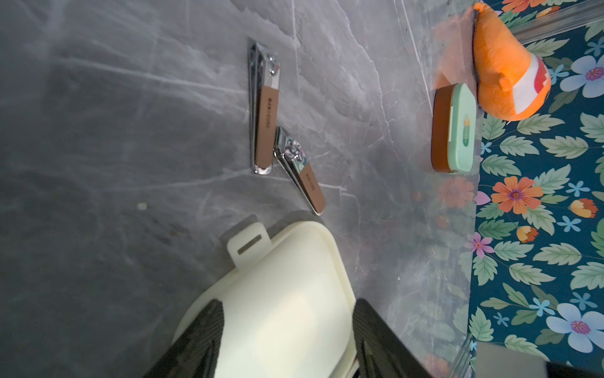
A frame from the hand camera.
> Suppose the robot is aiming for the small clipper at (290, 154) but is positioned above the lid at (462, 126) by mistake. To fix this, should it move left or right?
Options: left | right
left
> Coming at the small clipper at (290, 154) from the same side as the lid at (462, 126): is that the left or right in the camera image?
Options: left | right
right
